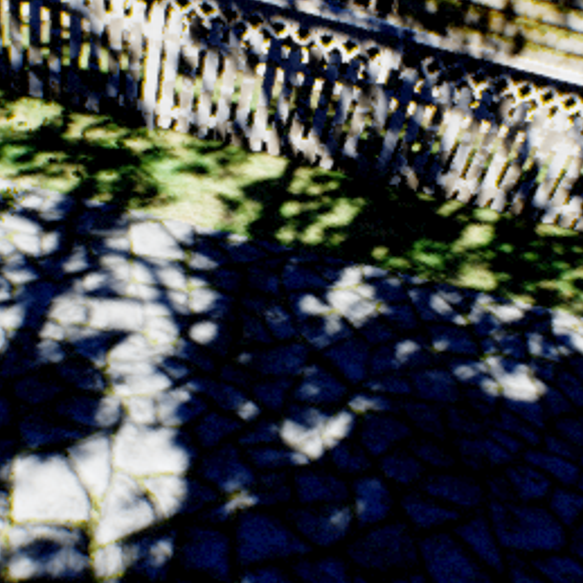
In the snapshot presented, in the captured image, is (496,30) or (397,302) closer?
(397,302)

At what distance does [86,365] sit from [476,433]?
2855mm

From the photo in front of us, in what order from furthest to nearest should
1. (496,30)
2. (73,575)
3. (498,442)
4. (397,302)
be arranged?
(496,30) > (397,302) > (498,442) > (73,575)

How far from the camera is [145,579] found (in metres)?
4.02

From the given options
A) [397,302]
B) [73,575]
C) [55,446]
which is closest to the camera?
[73,575]

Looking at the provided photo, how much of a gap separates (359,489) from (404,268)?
2.54 m

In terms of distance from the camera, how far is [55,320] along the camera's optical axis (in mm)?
5291

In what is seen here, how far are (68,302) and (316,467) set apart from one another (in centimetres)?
222

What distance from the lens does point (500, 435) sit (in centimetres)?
539

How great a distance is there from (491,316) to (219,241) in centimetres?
253

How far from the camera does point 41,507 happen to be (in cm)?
421

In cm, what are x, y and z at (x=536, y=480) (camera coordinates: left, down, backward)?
(-175, 134, -514)

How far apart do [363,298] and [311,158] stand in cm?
203

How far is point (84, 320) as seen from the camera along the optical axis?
211 inches

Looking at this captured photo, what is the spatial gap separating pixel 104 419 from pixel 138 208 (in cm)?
239

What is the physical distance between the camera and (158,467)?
4.57 m

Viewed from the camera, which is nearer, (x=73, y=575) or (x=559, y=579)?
(x=73, y=575)

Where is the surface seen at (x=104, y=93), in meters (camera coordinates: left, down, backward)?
(1.91, -2.05, -7.39)

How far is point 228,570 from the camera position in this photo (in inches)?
164

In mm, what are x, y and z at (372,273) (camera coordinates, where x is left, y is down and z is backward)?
(-745, -172, -6540)

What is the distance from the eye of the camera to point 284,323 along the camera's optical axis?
228 inches

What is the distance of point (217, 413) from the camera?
4.98m

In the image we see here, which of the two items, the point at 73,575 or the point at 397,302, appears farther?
the point at 397,302
